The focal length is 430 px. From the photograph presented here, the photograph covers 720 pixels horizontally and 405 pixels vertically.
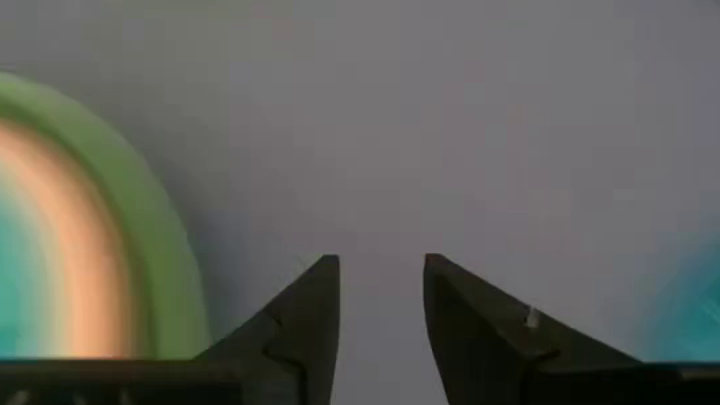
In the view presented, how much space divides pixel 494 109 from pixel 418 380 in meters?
0.128

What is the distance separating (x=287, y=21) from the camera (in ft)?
0.733

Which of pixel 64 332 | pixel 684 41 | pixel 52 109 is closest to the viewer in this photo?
pixel 64 332

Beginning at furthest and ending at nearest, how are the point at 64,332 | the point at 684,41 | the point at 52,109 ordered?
the point at 684,41, the point at 52,109, the point at 64,332

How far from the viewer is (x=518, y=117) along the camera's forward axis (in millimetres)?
207

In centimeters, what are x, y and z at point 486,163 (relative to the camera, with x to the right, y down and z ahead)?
(5.8, -1.8, 20.4)

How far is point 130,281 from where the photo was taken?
0.155m

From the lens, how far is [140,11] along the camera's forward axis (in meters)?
0.231

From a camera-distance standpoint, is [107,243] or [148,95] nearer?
[107,243]

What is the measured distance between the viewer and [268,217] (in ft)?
0.675

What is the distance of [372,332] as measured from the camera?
19.4 centimetres

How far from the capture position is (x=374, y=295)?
197 mm

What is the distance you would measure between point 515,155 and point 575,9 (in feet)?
0.263

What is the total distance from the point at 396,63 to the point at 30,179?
168mm

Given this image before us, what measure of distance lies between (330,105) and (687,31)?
171mm

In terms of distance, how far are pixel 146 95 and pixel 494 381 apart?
219mm

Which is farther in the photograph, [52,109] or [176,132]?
[176,132]

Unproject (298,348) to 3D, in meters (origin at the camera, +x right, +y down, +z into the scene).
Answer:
(-0.009, 0.021, 0.061)

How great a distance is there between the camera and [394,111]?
212 millimetres

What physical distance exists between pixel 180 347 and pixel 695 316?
208 mm

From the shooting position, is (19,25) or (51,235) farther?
(19,25)

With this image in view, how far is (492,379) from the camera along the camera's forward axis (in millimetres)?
70

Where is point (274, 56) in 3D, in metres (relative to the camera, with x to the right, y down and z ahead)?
(-0.044, -0.075, 0.220)
